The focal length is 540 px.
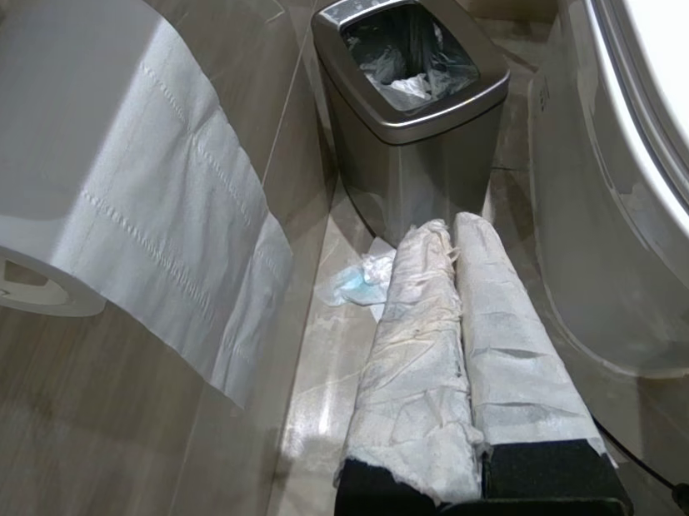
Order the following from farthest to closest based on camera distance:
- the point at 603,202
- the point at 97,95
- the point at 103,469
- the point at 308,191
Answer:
1. the point at 308,191
2. the point at 603,202
3. the point at 103,469
4. the point at 97,95

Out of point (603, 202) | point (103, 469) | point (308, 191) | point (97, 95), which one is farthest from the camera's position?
point (308, 191)

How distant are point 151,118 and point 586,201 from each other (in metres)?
0.56

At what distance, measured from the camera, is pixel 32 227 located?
166mm

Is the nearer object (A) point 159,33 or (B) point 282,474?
(A) point 159,33

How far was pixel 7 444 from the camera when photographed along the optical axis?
0.28m

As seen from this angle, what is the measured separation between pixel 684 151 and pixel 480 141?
1.029ft

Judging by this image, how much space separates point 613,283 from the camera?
59.6 centimetres

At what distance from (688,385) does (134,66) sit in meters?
0.77

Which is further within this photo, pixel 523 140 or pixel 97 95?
pixel 523 140

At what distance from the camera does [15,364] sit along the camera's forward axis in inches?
11.18

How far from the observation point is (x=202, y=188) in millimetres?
240

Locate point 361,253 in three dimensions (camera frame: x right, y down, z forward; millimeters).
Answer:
(31, -7, 877)

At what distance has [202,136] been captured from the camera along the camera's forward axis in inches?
9.30

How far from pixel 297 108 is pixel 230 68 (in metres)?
0.22

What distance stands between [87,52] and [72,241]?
6.5 cm

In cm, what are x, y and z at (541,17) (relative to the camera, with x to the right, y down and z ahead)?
(39.3, -48.1, 104.7)

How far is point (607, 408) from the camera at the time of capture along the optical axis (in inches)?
27.24

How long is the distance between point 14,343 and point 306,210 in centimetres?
52.7

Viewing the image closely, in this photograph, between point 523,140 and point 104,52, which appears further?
point 523,140

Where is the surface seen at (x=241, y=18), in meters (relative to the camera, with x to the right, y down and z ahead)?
(-0.092, -0.216, 0.501)

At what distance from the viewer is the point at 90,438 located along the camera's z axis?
0.35m

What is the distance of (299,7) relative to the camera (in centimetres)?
66.8
